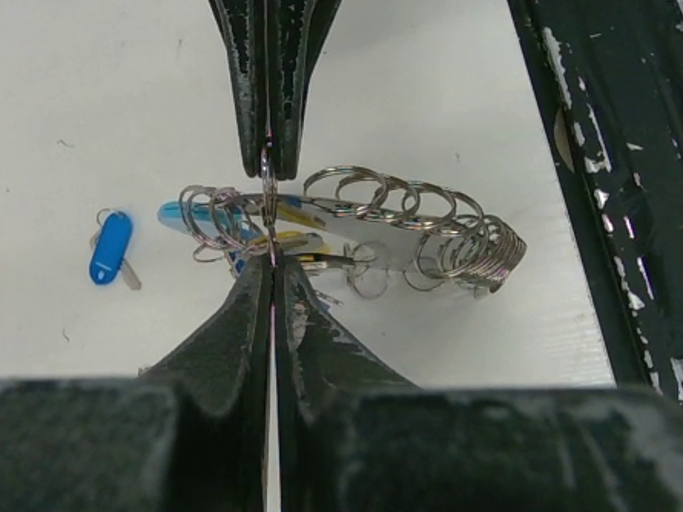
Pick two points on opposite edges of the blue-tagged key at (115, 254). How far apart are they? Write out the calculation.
Physical span ≈ 4.4 cm
Edges: (115, 210), (115, 279)
Span in the image = 279 - 210 = 69 px
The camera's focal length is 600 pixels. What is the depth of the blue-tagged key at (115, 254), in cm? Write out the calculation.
Depth = focal length × physical span / span in the image = 600 × 4.4 / 69 = 38.3 cm
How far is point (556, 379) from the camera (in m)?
0.269
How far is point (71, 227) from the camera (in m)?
0.405
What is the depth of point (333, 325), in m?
0.099
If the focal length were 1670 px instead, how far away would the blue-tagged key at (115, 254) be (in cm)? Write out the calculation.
Depth = focal length × physical span / span in the image = 1670 × 4.4 / 69 = 106.5 cm
